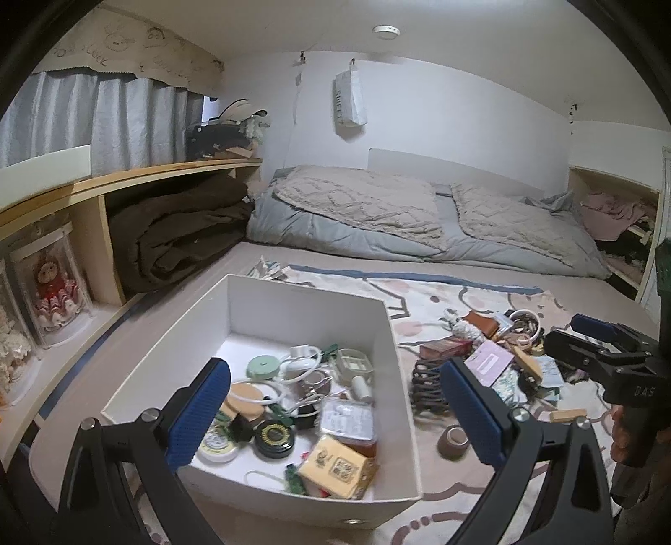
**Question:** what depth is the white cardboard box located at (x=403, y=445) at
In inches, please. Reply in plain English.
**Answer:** The white cardboard box located at (x=403, y=445) has a depth from the camera of 7.5 in.

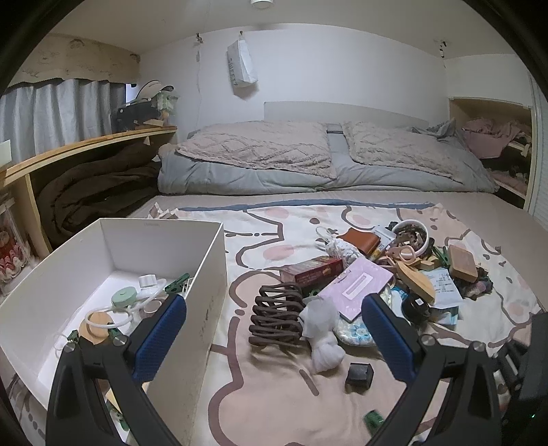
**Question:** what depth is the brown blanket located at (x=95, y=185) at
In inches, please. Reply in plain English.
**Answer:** The brown blanket located at (x=95, y=185) has a depth from the camera of 17.3 in.

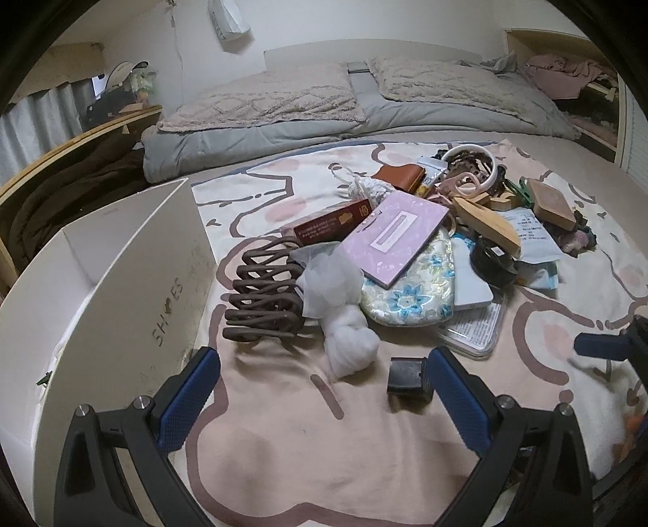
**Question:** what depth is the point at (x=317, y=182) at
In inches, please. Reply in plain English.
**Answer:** The point at (x=317, y=182) has a depth from the camera of 15.5 in.

